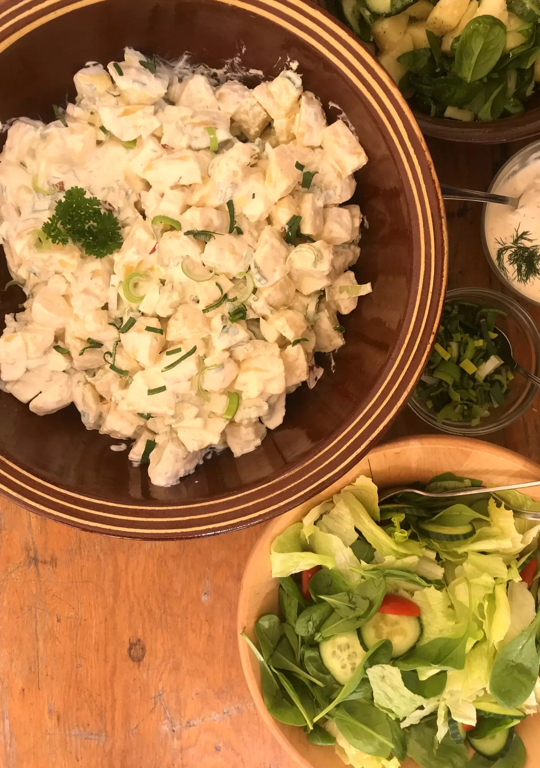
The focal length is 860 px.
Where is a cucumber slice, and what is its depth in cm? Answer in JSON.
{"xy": [392, 632], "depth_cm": 61.3}
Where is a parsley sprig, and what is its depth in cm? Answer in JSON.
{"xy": [83, 224], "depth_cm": 53.9}
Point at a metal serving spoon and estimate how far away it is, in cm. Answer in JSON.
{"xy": [477, 196], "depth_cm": 58.7}
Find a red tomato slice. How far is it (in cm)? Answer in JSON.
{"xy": [398, 606], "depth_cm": 61.5}
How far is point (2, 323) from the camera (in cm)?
56.8
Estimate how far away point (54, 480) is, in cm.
54.3
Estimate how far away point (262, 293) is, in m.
0.542
